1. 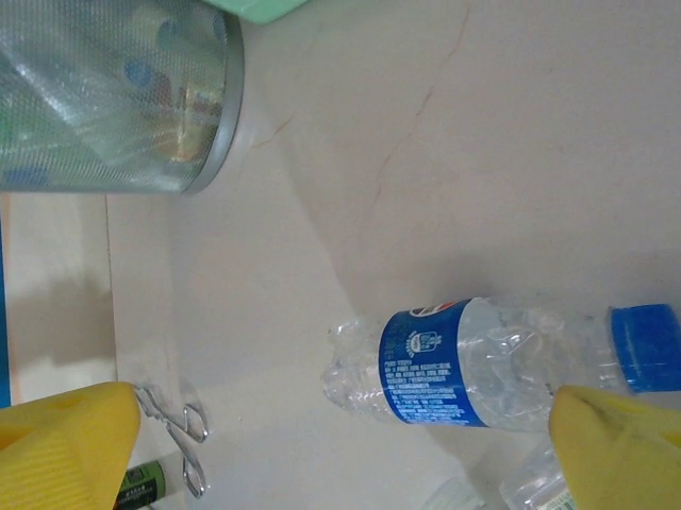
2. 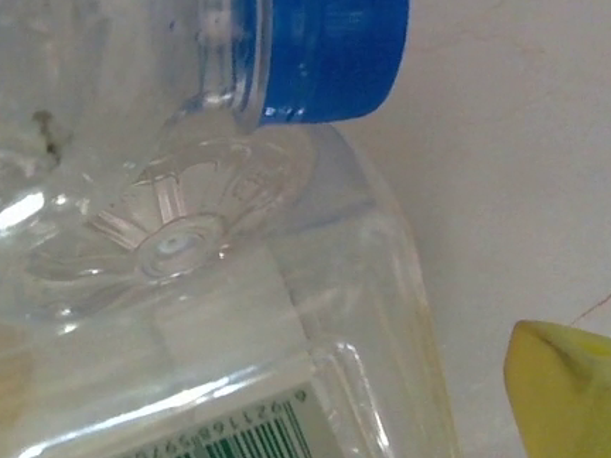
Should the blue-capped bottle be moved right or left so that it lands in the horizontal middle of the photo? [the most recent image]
right
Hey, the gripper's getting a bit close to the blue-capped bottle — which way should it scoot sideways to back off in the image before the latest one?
left
